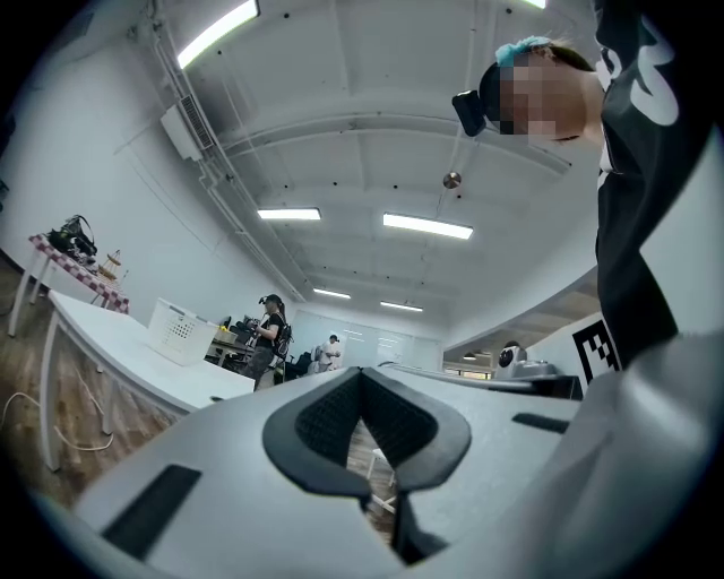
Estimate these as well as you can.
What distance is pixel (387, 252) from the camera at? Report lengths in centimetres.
About 405.1 cm.

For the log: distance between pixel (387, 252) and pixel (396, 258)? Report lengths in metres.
About 0.292 m.

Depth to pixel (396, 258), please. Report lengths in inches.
About 163.8 in.

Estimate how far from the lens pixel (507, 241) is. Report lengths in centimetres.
About 269.8 cm.

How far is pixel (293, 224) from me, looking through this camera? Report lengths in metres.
About 3.857 m.

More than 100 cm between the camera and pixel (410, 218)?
Yes.

